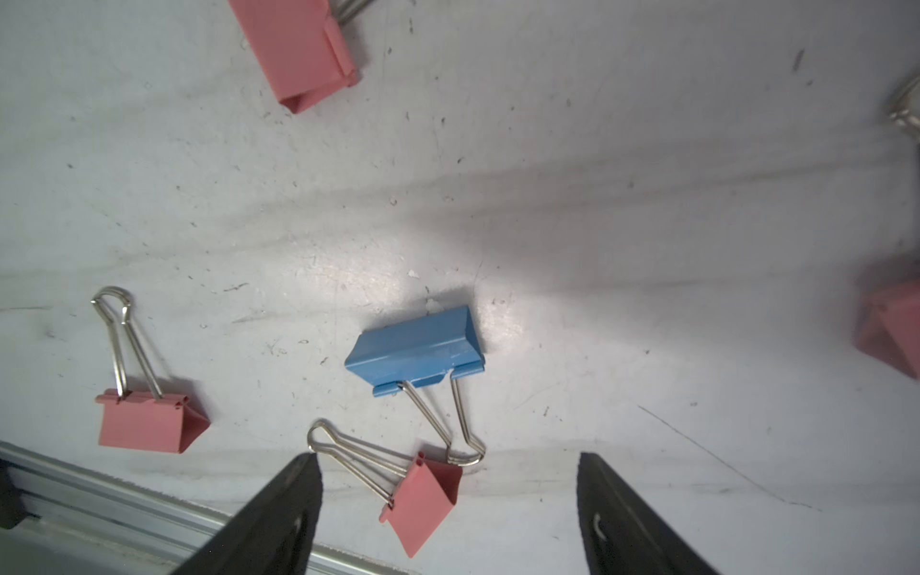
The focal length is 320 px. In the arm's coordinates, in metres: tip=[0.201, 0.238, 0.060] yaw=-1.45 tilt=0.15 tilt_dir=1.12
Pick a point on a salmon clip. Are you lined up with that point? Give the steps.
Salmon clip: at (425, 498)
Going straight down, the gripper lands at: (465, 371)
Gap right in the picture ~ -0.018 m
Gap up in the picture ~ -0.065 m
Picture right, in the arm's axes = (cos(yaw), sin(yaw)) = (cos(-1.45), sin(-1.45)) = (0.121, -0.993)
Picture up, in the arm's axes = (-sin(yaw), cos(yaw)) = (0.993, 0.121)
Move = gap right * picture right + gap up * picture up = -0.018 * (0.121, -0.993) + (-0.065) * (0.993, 0.121) = (-0.067, 0.010) m
Goal = tip + move = (0.201, 0.238) + (-0.067, 0.010) = (0.134, 0.248) m
Distance to move = sqrt((-0.067)**2 + 0.010**2) = 0.068 m
Lined up (within 0.02 m)? 0.068 >= 0.02, so no
